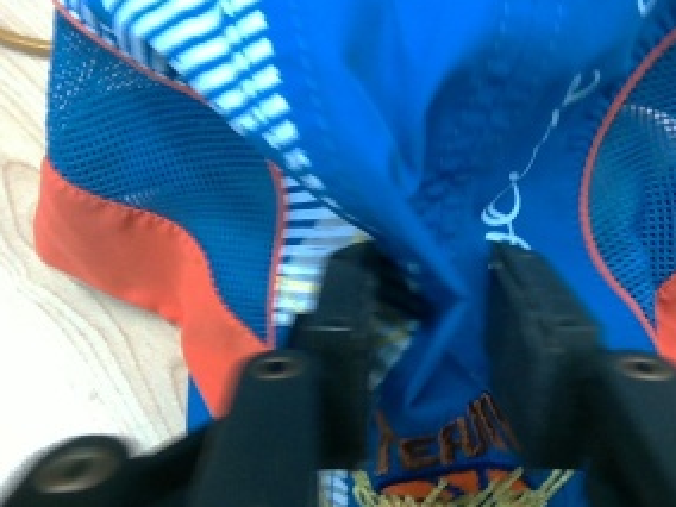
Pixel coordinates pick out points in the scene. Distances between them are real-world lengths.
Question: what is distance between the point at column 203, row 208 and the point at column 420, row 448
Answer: Just about 74 mm.

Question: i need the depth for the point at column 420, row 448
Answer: I'd say 88 mm.

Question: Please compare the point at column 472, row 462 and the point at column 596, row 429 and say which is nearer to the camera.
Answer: Going with the point at column 596, row 429.

